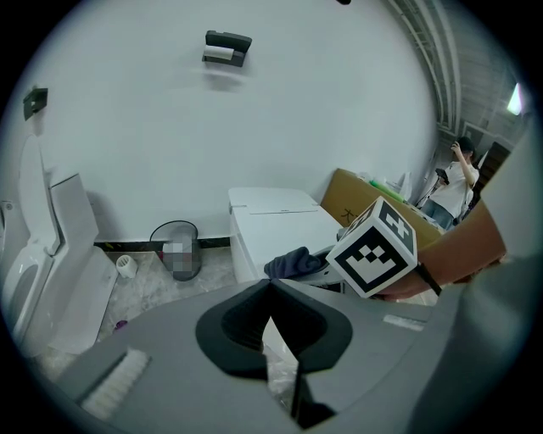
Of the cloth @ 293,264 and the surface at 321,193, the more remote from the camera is the surface at 321,193.
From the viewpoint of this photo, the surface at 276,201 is fifty centimetres away.
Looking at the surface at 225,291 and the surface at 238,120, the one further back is the surface at 238,120.
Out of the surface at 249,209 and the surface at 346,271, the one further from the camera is the surface at 249,209.
